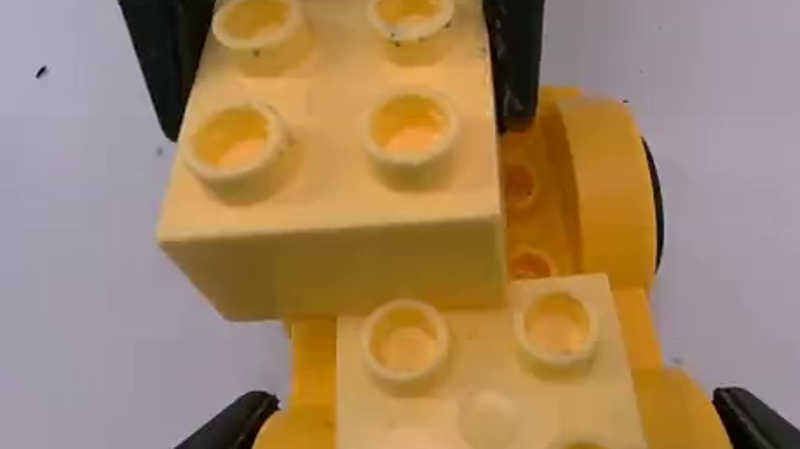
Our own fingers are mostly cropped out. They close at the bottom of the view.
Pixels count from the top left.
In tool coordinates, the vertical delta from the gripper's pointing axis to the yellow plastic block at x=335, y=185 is 43 mm up.
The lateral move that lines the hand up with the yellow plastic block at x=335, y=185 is 16 mm left.
